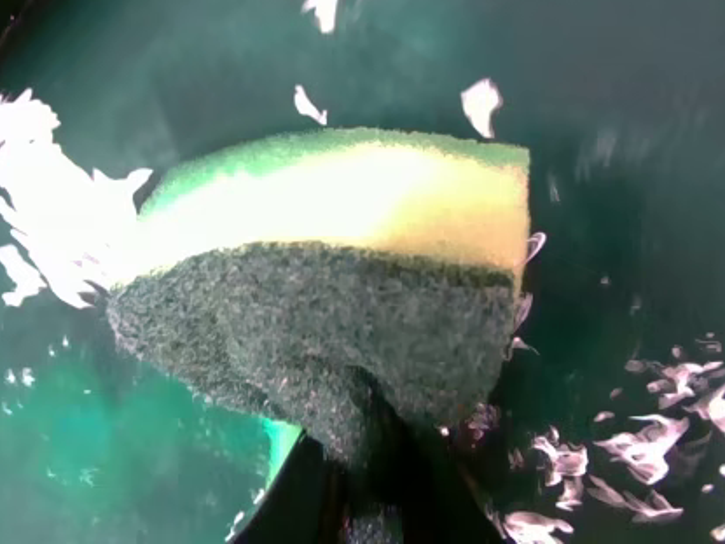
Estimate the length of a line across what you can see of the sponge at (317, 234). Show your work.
Actual size ~ 4.3 cm
Edge pixels: (291, 424), (332, 130)
Size in the image = sqrt((332 - 291)**2 + (424 - 130)**2) = 297 px
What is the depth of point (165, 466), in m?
0.106
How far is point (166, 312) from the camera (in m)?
0.081
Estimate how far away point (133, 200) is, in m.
0.094
